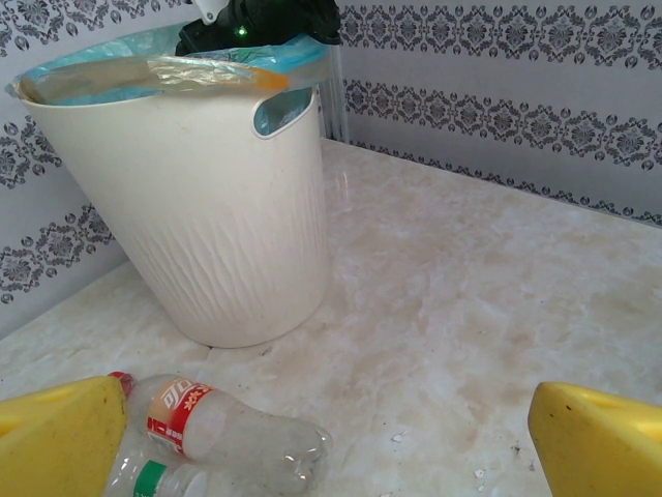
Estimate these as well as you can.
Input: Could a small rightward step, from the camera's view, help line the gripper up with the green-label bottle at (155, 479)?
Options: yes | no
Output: no
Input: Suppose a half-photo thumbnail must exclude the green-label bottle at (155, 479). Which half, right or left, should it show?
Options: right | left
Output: right
